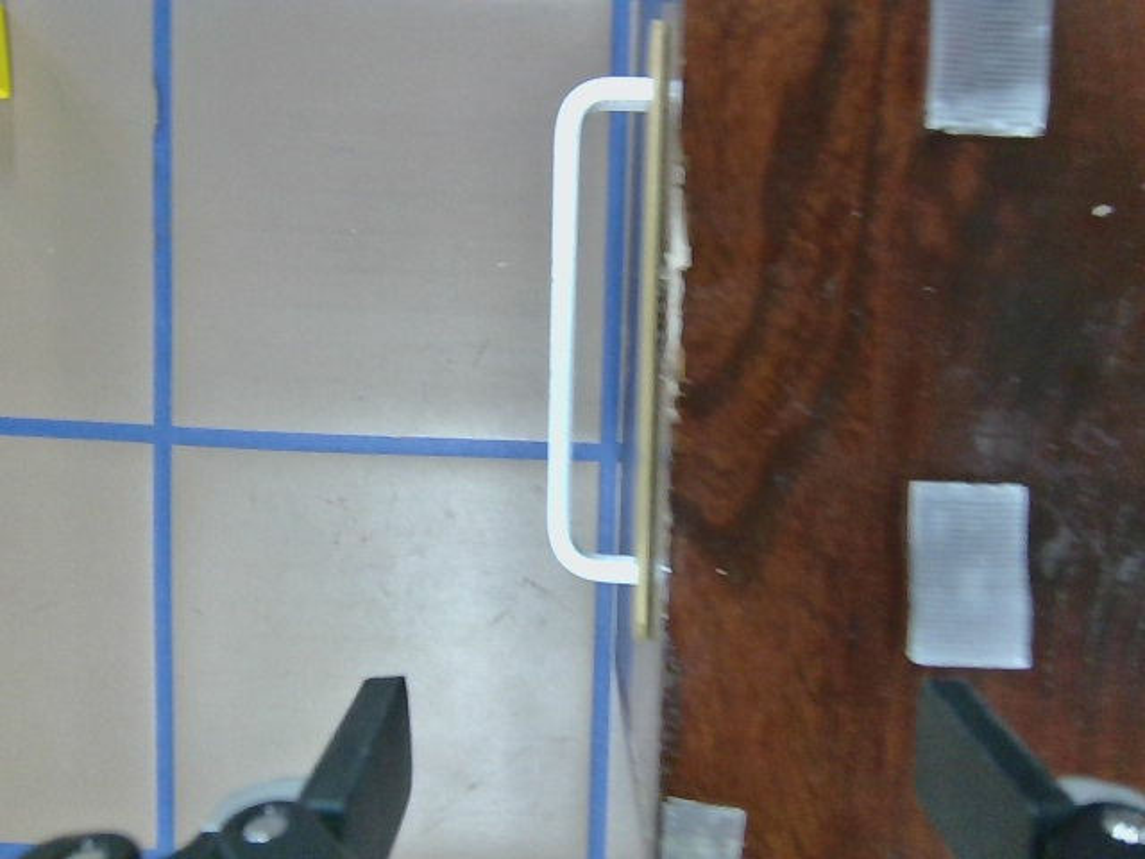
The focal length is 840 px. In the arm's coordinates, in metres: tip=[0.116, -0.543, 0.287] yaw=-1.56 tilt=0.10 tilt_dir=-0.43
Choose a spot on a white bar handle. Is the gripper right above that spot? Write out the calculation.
White bar handle: pixel (605, 93)
Going straight down, the gripper lands at: (598, 440)
Error right in the picture ≈ 0.000 m
Error up in the picture ≈ 0.133 m
Picture right, in the arm's axes = (cos(yaw), sin(yaw)) = (cos(-1.56), sin(-1.56)) = (0.011, -1.000)
Picture up, in the arm's axes = (-sin(yaw), cos(yaw)) = (1.000, 0.011)
Move = error right * picture right + error up * picture up = 0.000 * (0.011, -1.000) + 0.133 * (1.000, 0.011) = (0.133, 0.001) m
Target = tip + move = (0.116, -0.543) + (0.133, 0.001) = (0.249, -0.542) m
Length of the move = sqrt(0.133^2 + 0.001^2) = 0.133 m
Lined up (within 0.02 m)? 0.133 >= 0.02, so no
